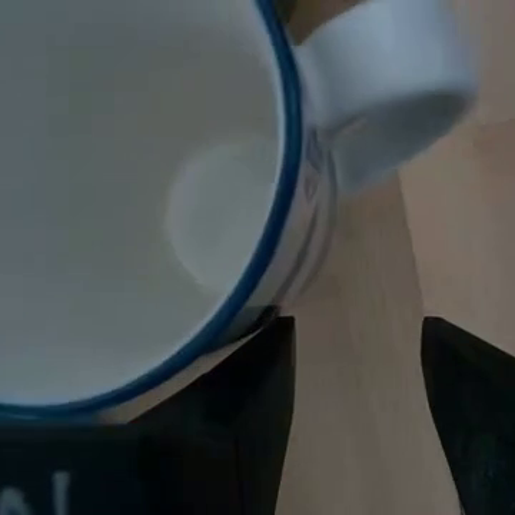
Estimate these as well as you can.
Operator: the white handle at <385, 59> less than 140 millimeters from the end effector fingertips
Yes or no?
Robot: yes
